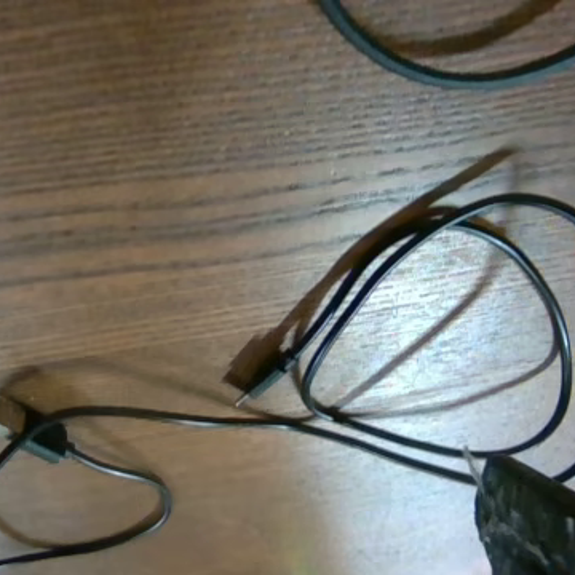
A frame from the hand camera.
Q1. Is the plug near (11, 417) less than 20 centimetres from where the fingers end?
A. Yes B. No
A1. A

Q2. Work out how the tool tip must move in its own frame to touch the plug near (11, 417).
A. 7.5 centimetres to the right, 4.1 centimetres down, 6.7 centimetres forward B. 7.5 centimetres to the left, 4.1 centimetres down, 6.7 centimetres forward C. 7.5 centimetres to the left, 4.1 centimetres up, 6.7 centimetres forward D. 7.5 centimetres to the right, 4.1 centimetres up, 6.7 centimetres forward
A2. B

